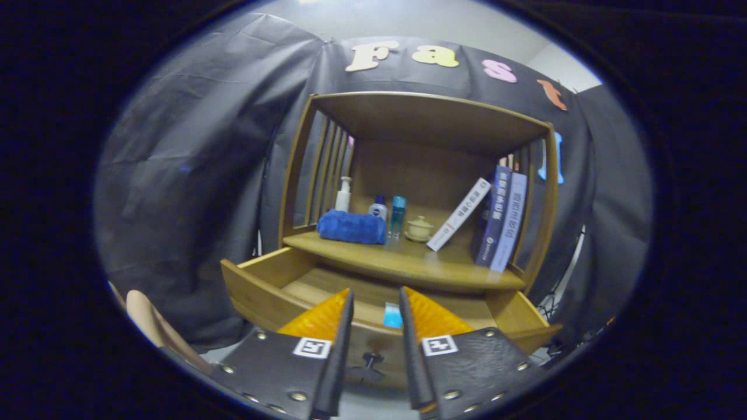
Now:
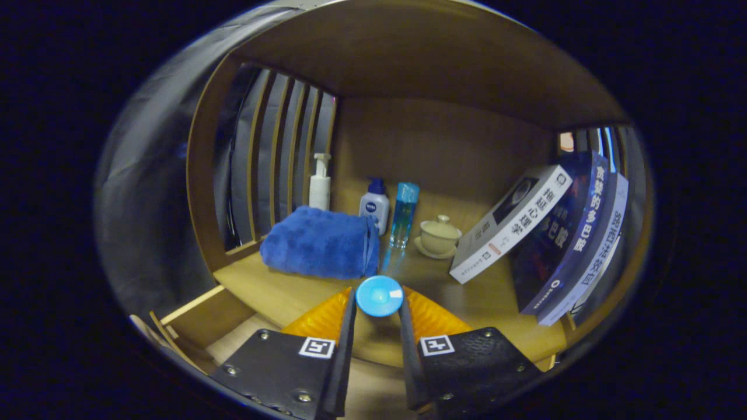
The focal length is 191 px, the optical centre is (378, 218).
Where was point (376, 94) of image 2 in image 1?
[381, 140]
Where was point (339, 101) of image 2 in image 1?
[356, 141]
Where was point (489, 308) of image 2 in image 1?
[455, 262]
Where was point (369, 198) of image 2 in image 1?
[375, 206]
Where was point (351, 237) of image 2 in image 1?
[372, 219]
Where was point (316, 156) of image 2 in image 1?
[343, 178]
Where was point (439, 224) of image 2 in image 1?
[419, 221]
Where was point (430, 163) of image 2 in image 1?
[413, 185]
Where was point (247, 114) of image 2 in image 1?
[283, 140]
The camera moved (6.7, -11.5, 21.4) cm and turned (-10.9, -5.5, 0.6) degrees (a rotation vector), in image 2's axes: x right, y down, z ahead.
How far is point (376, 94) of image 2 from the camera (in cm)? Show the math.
Same point in image 1: (381, 140)
Lens distortion: too large to triangulate
Estimated depth ≈ 34.4 cm
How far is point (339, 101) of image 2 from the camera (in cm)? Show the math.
Same point in image 1: (356, 141)
Lens distortion: too large to triangulate
Estimated depth ≈ 37.8 cm
